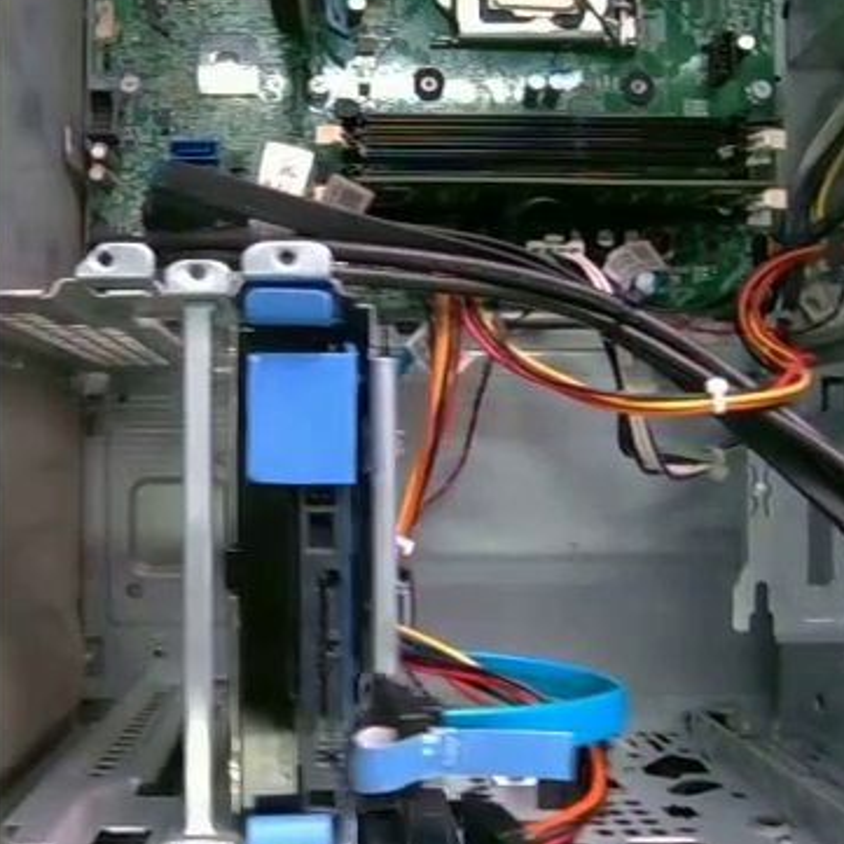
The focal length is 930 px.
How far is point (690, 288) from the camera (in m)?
0.327
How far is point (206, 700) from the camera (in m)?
0.186
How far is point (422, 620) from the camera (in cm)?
33.9
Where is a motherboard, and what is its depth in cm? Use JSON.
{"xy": [522, 64], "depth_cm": 32.5}
